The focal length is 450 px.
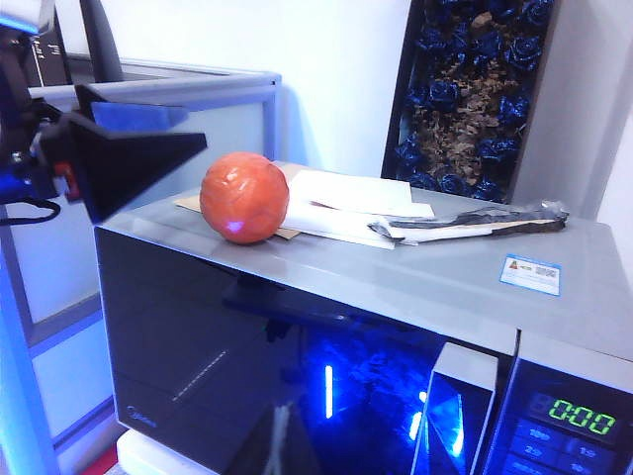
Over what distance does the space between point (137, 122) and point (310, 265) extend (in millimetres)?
177

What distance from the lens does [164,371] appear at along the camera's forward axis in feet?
1.439

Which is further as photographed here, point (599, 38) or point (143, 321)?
point (599, 38)

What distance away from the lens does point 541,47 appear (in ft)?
2.153

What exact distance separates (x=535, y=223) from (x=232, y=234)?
306mm

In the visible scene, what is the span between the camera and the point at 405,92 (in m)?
0.747

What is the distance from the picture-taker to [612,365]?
0.904 ft

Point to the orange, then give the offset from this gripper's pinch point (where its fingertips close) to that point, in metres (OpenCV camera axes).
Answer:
(244, 196), offset (-0.052, -0.068, 0.259)

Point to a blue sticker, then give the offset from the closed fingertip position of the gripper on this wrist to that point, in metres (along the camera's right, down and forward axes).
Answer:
(530, 274), offset (0.184, -0.005, 0.284)

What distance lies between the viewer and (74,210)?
1.895ft

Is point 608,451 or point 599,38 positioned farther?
point 599,38

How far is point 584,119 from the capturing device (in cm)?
74.2

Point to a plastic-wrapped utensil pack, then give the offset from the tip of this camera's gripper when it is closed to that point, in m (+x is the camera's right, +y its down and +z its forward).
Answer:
[474,222], offset (0.162, -0.051, 0.359)

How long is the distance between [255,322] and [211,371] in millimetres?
82

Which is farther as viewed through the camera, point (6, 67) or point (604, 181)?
point (604, 181)

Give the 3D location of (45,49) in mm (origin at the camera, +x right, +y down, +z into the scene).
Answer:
(-659, -443, 1074)

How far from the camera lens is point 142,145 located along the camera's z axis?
275 mm

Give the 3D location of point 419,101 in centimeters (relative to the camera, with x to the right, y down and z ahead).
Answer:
(16.1, -22.2, 74.4)

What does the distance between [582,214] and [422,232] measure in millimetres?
475

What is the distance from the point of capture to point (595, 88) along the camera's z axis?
721 mm

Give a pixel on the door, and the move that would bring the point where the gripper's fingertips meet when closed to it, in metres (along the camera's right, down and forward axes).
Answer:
(228, 345), offset (-0.071, 0.057, 0.291)
